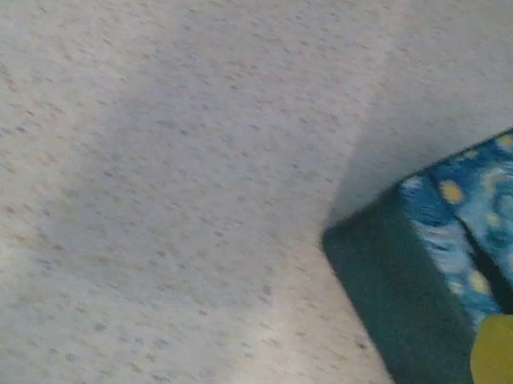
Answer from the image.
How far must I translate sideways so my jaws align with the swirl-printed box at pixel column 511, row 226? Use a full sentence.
Centering the tool tip on the swirl-printed box calls for a sideways translation of 6.2 inches to the right.
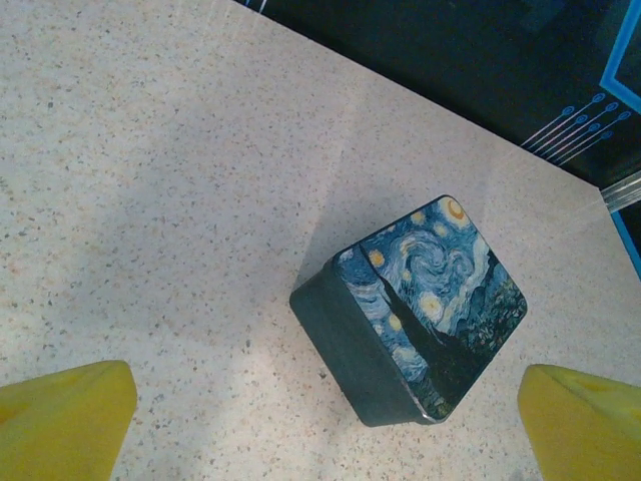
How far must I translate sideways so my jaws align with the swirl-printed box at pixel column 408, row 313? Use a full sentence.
Centering the tool tip on the swirl-printed box calls for a sideways translation of 2.3 inches to the right.
